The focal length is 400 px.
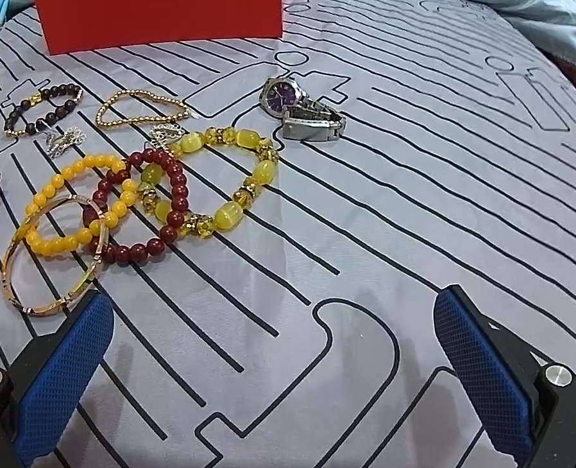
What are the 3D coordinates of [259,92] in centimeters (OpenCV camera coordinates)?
(-1.8, -9.1, 24.4)

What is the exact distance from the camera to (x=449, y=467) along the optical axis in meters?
0.11

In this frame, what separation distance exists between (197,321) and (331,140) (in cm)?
12.3

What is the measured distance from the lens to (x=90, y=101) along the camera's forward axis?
24.5 centimetres

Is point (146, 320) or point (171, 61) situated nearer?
point (146, 320)

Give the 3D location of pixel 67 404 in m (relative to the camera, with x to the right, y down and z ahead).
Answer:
(-0.053, 0.044, 0.080)

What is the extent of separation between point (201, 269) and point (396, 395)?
0.301 feet

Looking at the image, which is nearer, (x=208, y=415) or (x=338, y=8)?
(x=208, y=415)

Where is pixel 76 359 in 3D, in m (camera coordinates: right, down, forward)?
(-0.053, 0.034, 0.088)

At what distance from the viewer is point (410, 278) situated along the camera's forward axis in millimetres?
159

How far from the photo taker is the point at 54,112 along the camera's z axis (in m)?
0.24

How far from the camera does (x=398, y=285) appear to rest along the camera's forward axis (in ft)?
0.52

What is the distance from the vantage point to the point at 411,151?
0.680 feet

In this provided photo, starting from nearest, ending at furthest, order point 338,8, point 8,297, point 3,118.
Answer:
point 8,297 → point 3,118 → point 338,8

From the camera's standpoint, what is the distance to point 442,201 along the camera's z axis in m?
0.18

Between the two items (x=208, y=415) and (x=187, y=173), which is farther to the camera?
(x=187, y=173)

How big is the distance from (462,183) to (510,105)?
10.0 centimetres

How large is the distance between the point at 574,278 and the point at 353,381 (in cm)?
11.6

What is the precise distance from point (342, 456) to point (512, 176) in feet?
0.55

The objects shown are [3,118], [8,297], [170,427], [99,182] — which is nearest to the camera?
[170,427]

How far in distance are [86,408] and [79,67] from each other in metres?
0.28

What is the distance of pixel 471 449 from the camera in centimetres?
11.3

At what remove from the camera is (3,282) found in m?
0.15
